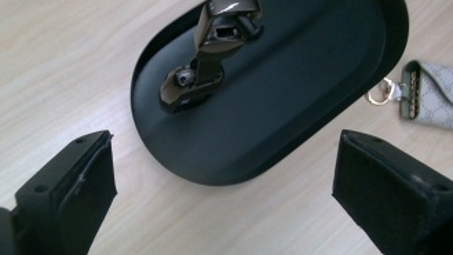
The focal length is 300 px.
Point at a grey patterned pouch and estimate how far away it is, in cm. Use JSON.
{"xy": [441, 91], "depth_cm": 29.8}
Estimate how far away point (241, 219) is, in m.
0.278
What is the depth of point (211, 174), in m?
0.277
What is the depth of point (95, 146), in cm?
8.7
